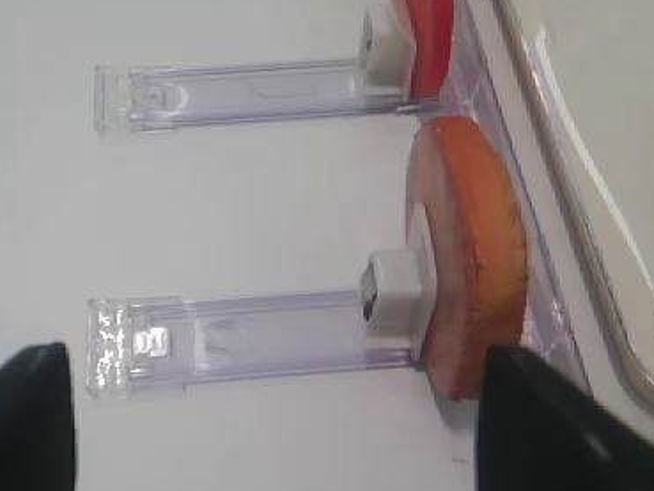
is the point at x=123, y=96 closer than 0.7 m to the camera
Answer yes or no. yes
Distance of the point at x=513, y=413 from the lens? Measure in metres. Leave out the unit. 0.106
Which has the larger depth value, the point at x=587, y=130 or the point at x=80, y=303? point at x=587, y=130
Need the closer of the point at x=513, y=101 and the point at x=250, y=413 to the camera. point at x=250, y=413
How far does the camera sit from the point at x=176, y=373? Measure in metres. Leave out the unit. 0.334
Calculate the distance from the point at x=513, y=413 to the point at x=513, y=101. Measure in metres. Leave out the unit. 0.327
